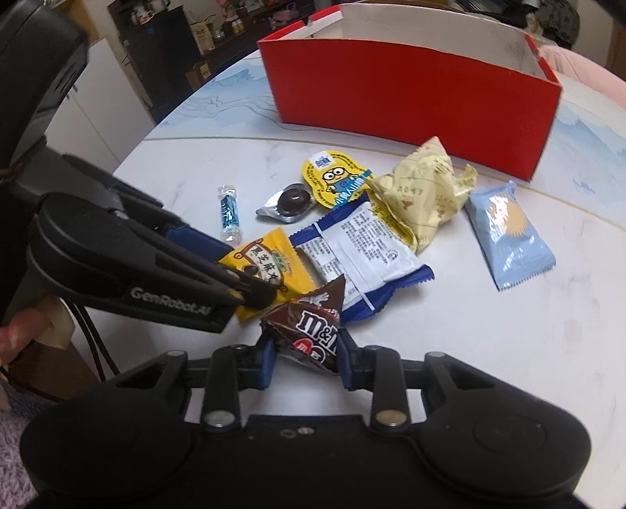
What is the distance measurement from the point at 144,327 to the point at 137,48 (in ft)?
8.015

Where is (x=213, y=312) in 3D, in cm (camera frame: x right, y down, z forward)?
(-3.8, 1.8, 11.1)

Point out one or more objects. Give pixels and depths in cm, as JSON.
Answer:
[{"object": "blue-and-white packet", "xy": [360, 255], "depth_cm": 18.3}]

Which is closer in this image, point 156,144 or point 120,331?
point 120,331

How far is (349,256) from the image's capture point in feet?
0.604

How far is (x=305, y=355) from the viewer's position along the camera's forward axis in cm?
13.2

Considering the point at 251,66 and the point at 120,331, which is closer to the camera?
the point at 120,331

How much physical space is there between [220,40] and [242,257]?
303.9cm

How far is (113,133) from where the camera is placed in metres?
1.532

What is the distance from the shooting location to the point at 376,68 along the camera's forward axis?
0.200m

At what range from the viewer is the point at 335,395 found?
0.161 m

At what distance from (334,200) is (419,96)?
0.121 meters

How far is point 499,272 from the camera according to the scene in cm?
17.4

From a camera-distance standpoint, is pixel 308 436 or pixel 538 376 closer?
pixel 308 436

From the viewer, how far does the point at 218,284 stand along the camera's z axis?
11.7cm

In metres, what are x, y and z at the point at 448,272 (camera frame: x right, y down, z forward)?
(0.098, 0.004, 0.187)

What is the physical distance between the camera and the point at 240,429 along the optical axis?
54mm

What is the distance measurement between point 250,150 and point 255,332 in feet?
0.677
